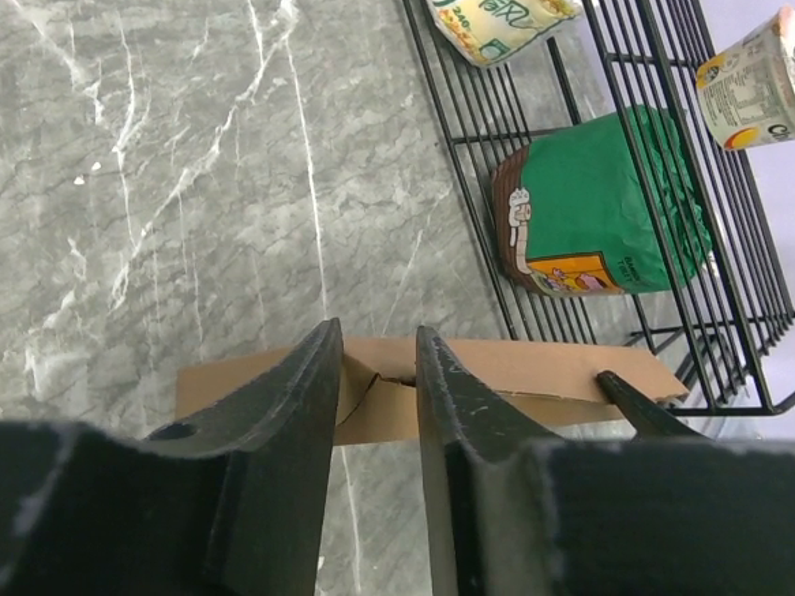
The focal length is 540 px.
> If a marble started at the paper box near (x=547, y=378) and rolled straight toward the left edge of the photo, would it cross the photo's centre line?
yes
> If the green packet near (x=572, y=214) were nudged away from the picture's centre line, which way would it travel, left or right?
right
